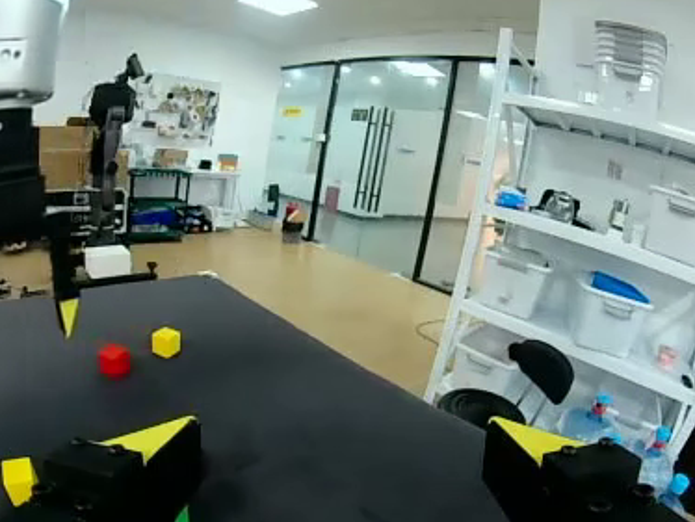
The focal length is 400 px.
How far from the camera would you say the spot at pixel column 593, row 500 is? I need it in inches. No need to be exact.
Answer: 2 inches
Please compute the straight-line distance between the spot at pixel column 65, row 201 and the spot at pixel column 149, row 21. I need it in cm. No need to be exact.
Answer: 242 centimetres
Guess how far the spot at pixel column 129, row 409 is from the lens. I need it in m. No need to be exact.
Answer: 0.37 metres
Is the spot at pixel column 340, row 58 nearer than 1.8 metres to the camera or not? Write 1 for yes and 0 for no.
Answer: 0
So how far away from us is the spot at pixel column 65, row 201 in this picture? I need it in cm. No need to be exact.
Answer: 269 centimetres
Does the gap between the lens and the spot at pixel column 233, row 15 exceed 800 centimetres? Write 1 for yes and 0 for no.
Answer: 0
